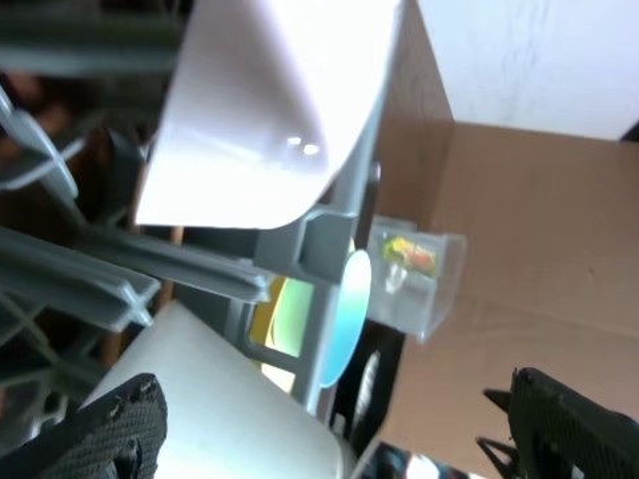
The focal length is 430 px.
Range to pixel (145, 414) (centimetres)? No need to be exact.
Approx. 9 cm.
Is pixel (482, 67) or is pixel (473, 135) the farther one from the camera?
Pixel (473, 135).
Give me the range from the camera to pixel (52, 180). [centimetres] No need to be exact.
Approx. 15 cm.
Which is closer to where the photo was taken from, pixel (455, 128) or pixel (281, 238)?
Pixel (281, 238).
Please tell me the depth of pixel (497, 327) as seen from the camera. [centimetres] No need to be exact.
Approx. 100 cm.
Any idea how far pixel (482, 67) is from pixel (145, 414) (centimetres)? No need to be exact.
Approx. 77 cm.
